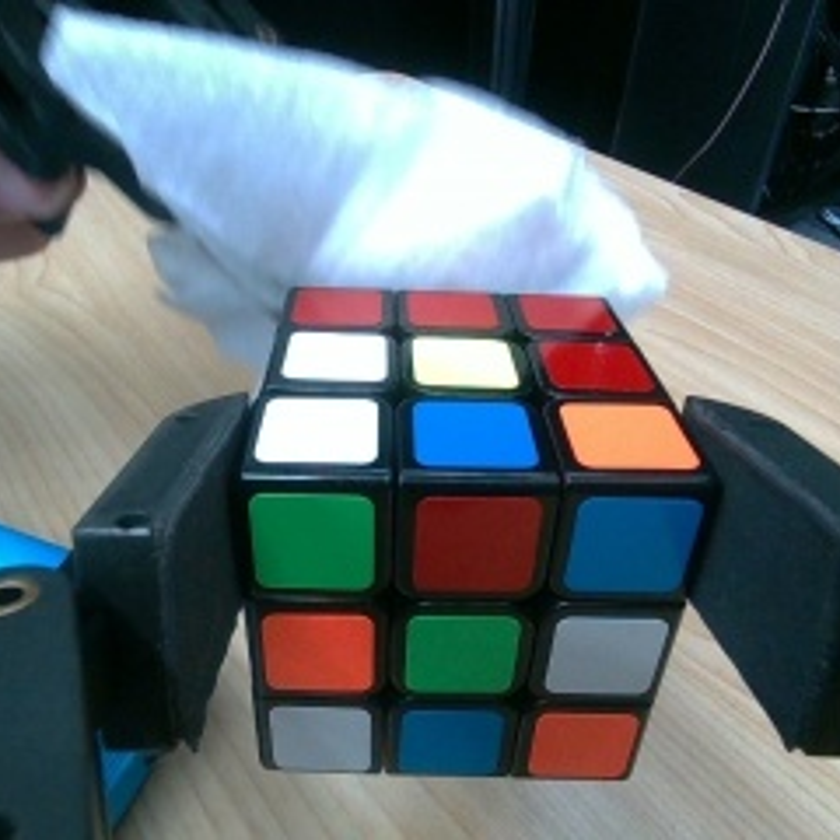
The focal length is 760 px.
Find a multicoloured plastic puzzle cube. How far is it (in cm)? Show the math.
Location: (470, 565)
Edge pixels: (248, 527), (703, 541)
Size in the image = sqrt((703 - 248)^2 + (541 - 527)^2) = 455 px
True size: about 4.8 cm
Depth = focal length * true size / size in the image = 760 * 4.8 / 455 = 8.0 cm
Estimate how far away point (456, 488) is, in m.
0.077
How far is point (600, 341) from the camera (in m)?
0.106
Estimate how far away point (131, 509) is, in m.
0.064
